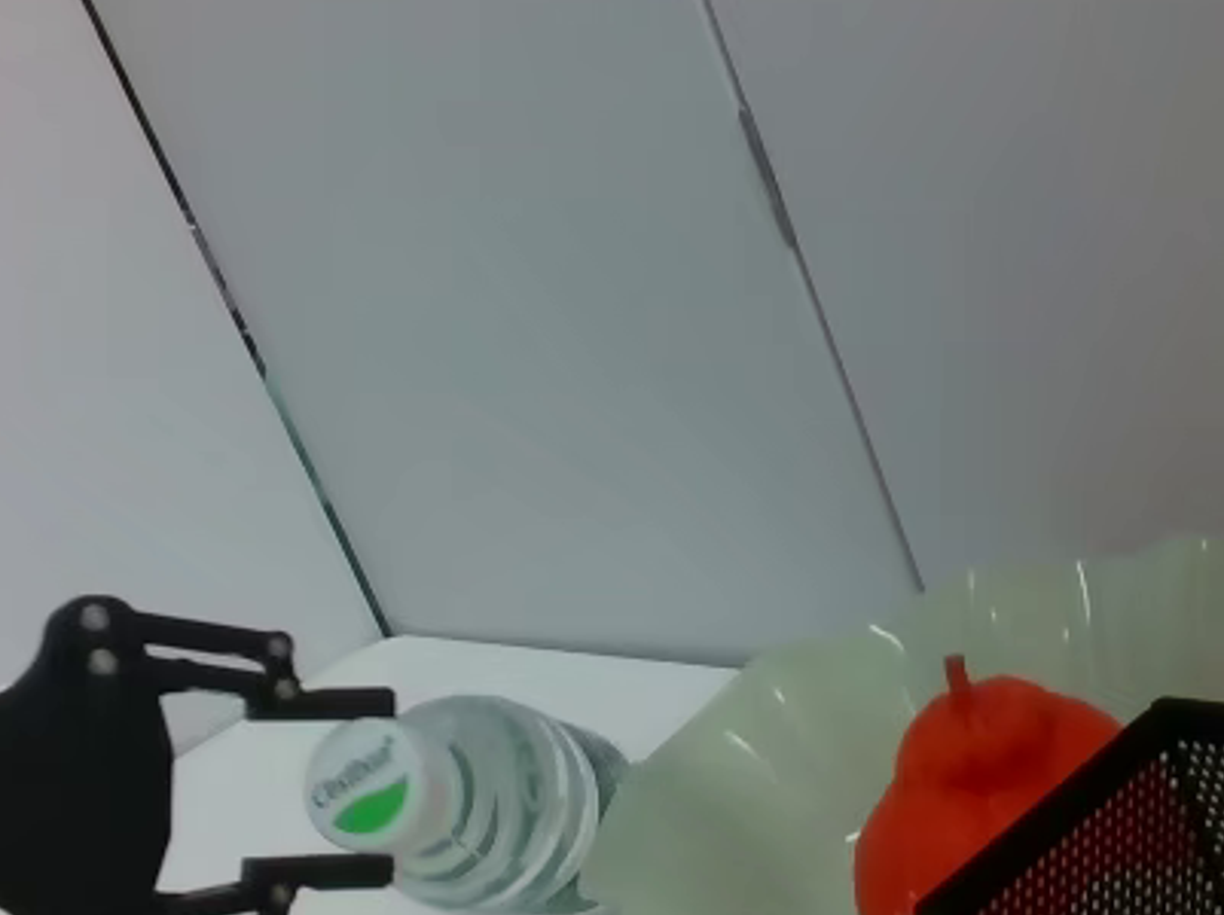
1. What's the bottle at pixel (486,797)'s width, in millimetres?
58 millimetres
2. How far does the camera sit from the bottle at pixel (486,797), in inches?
19.1 inches
